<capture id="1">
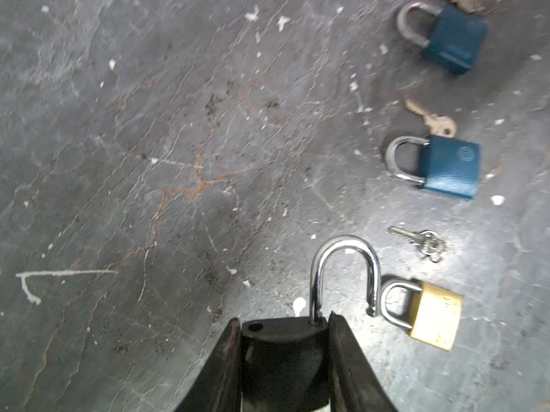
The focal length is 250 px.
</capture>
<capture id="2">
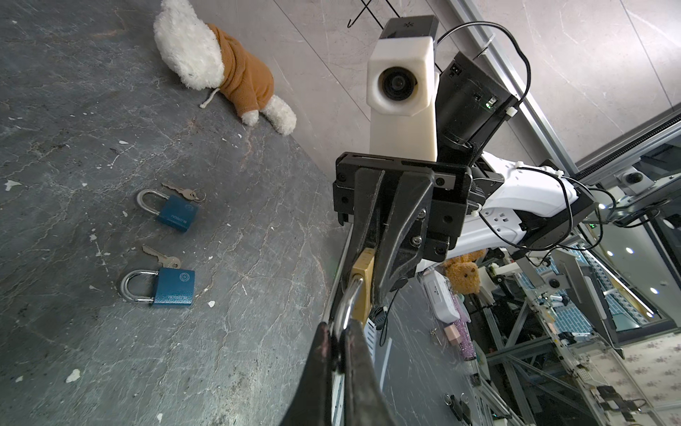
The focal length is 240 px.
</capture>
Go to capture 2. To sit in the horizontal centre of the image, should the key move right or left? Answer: right
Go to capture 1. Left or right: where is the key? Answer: right
